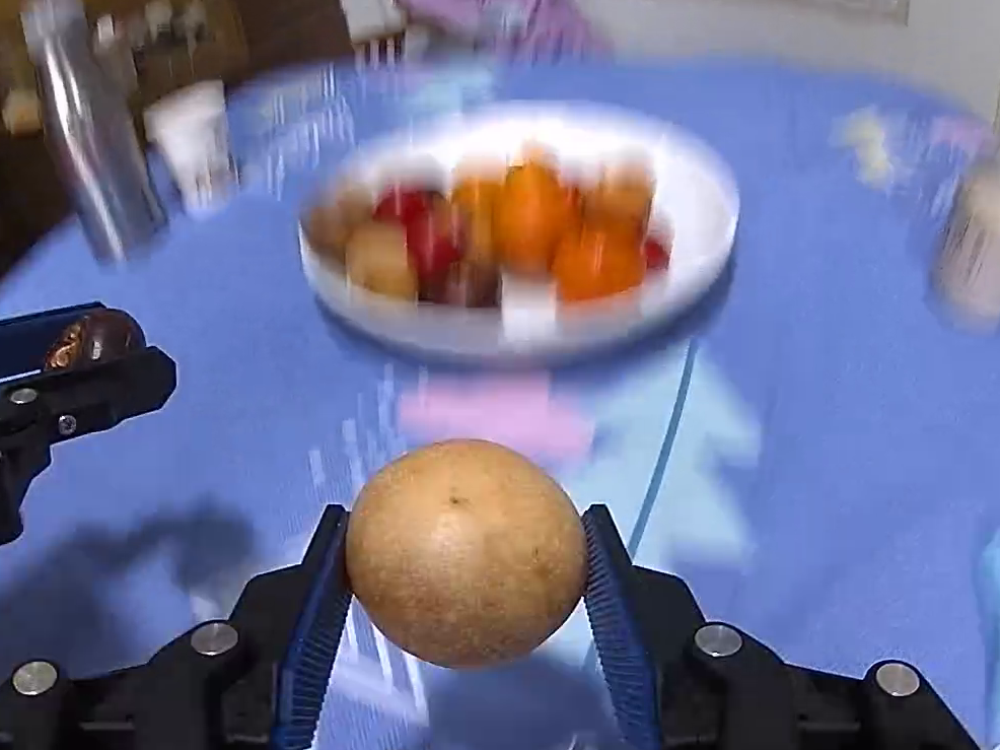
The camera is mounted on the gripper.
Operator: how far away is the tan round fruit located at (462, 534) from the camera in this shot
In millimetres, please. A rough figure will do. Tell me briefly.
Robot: Roughly 100 millimetres.
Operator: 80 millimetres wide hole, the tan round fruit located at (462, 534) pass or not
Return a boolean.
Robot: true
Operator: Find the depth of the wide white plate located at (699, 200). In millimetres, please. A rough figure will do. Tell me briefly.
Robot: Somewhere near 353 millimetres.
